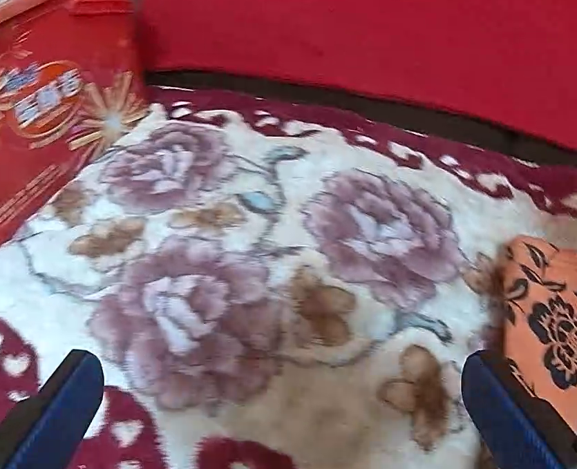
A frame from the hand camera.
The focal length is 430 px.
Guess how far pixel x=497, y=365 is from the lens. Answer in centimeters. Answer: 10 centimetres
Find the distance between pixel x=528, y=410 and pixel x=404, y=158. Answer in centimeters. Answer: 39 centimetres
Is pixel x=79, y=246 nearer to the camera than pixel x=404, y=158, or the other way round? Answer: Pixel x=79, y=246
what is distance of pixel x=567, y=434 to the camera
Answer in centimeters. Answer: 7 centimetres
How far away does pixel x=536, y=423 sit from the point where this was shot in centimeters? Answer: 7 centimetres
distance camera pixel x=528, y=410
Answer in centimeters. Answer: 8 centimetres
Is it more than 20 centimetres from the camera to pixel x=303, y=219? Answer: Yes
